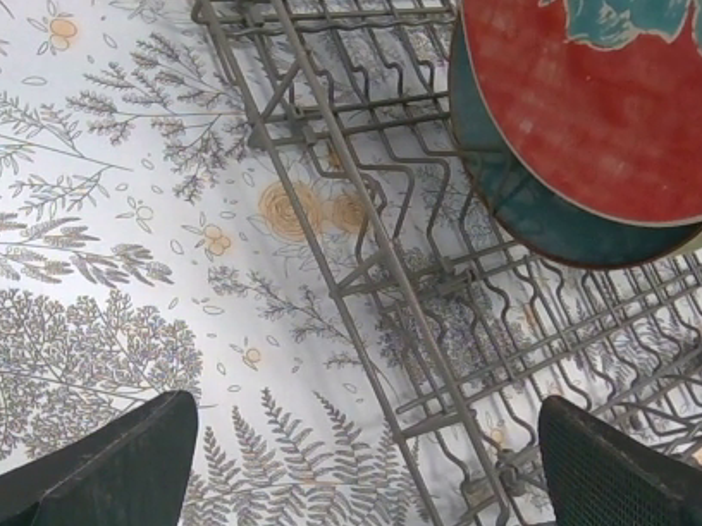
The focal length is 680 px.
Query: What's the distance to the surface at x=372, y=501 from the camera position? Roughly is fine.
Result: 36 centimetres
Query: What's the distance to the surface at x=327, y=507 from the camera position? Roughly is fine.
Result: 35 centimetres
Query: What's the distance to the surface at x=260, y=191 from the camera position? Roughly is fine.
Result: 40 centimetres
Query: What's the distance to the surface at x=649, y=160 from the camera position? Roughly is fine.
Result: 34 centimetres
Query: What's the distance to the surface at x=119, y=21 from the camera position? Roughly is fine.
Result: 40 centimetres
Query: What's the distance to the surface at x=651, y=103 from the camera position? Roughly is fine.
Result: 33 centimetres
